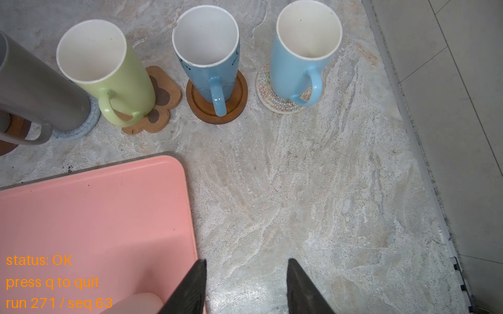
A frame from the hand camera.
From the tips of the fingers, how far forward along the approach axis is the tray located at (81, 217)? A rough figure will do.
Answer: 16 cm
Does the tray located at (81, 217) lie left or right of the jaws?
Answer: Left
